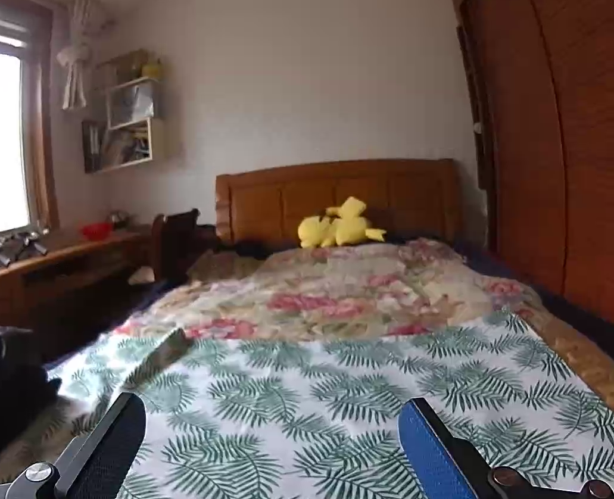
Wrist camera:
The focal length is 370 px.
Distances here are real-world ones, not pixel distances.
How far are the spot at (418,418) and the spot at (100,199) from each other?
~2.60 metres.

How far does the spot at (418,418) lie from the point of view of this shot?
~0.10 metres.

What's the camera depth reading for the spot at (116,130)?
~2.07 metres.

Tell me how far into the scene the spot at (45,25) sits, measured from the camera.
~1.54 metres.

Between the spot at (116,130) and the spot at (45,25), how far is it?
~0.94 metres.

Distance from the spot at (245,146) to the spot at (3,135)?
~1.49 metres.

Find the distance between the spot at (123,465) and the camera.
~0.08 metres.

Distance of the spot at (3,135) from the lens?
~1.47 metres.

